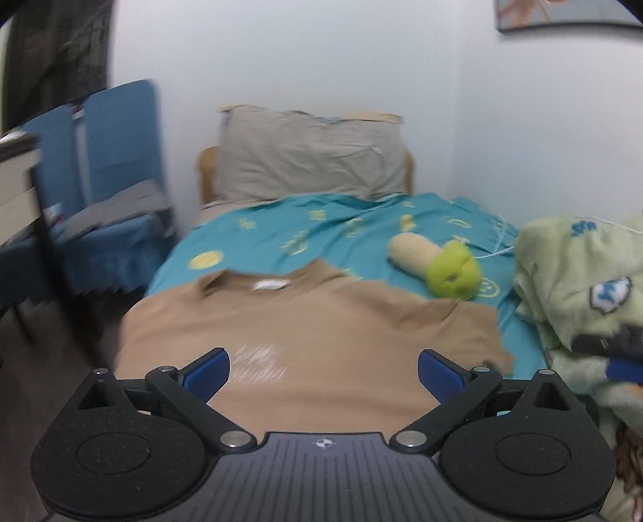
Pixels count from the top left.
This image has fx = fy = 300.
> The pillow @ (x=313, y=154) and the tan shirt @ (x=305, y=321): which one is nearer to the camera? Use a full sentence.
Looking at the pillow @ (x=313, y=154) and the tan shirt @ (x=305, y=321), the camera sits closer to the tan shirt.
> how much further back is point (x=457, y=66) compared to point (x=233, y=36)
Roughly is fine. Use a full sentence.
Point (x=457, y=66) sits deeper in the scene than point (x=233, y=36), by 7 inches.
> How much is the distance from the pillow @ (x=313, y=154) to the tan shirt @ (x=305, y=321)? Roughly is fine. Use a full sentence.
The direct distance between the pillow @ (x=313, y=154) and the tan shirt @ (x=305, y=321) works out to 27 inches.
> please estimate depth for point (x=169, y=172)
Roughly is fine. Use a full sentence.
In this image, the depth of point (x=169, y=172) is roughly 41 inches.
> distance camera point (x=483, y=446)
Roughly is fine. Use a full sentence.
The camera depth at point (x=483, y=446) is 2 inches.
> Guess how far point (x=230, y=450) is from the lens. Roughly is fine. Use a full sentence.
Point (x=230, y=450) appears at a camera distance of 2 inches.
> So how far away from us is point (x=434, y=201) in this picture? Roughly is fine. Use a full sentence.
From the lens, point (x=434, y=201) is about 40 inches away.
